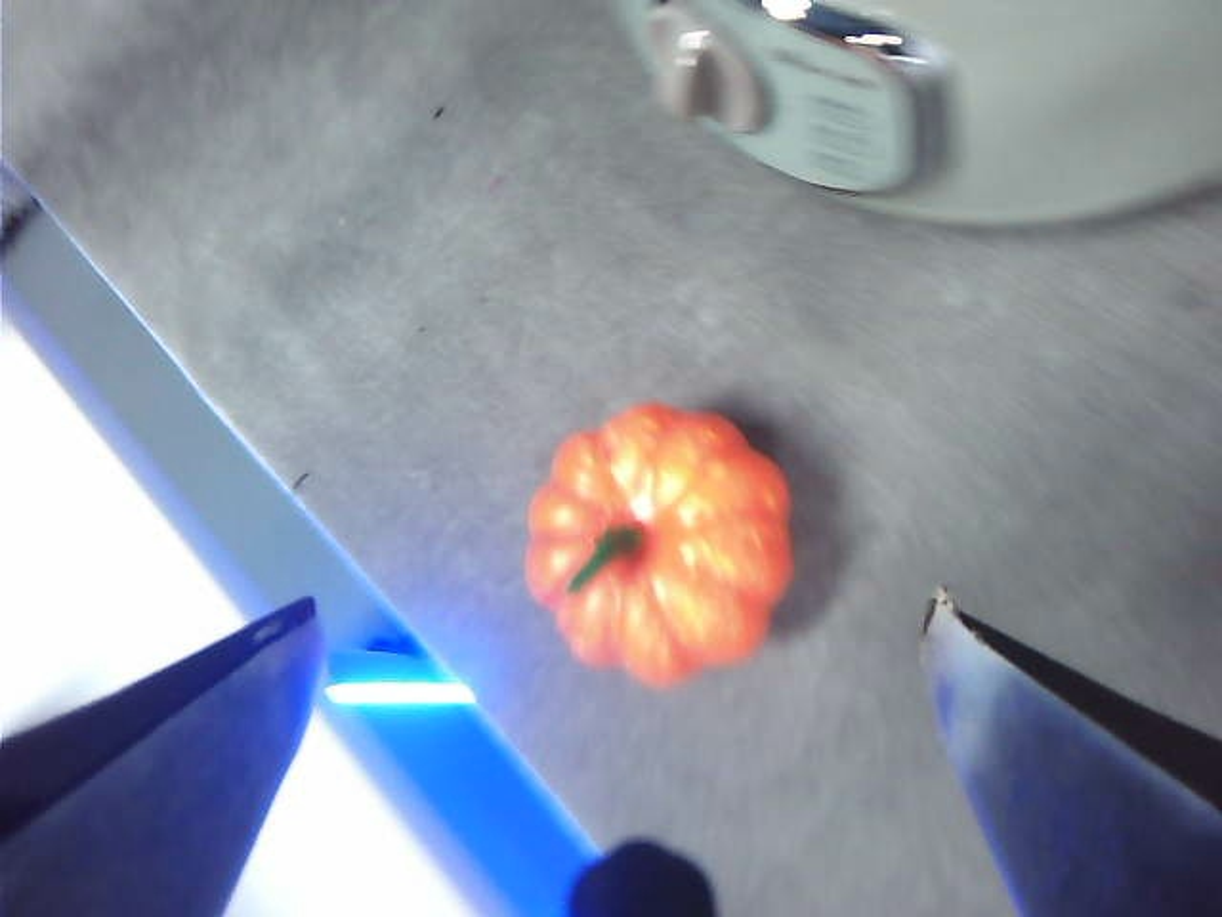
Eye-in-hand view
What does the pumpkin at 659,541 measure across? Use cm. 8.1
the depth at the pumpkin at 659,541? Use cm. 25.1
